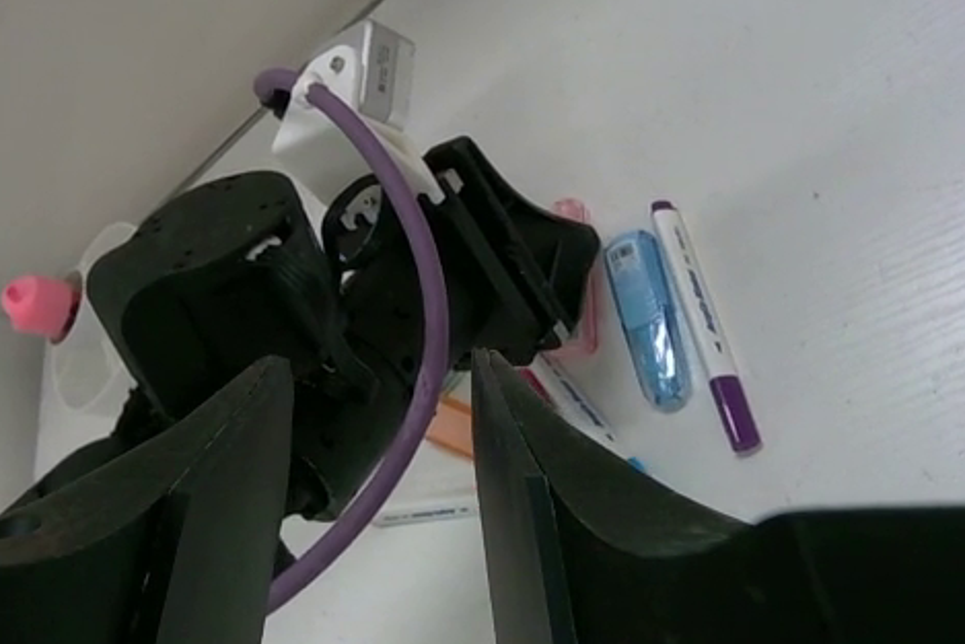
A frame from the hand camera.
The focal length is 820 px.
Query: To pick up the pink domed cap, how wide is it across? No need to be exact. Answer in a sentence.
Result: For the pink domed cap, the width is 52 mm.
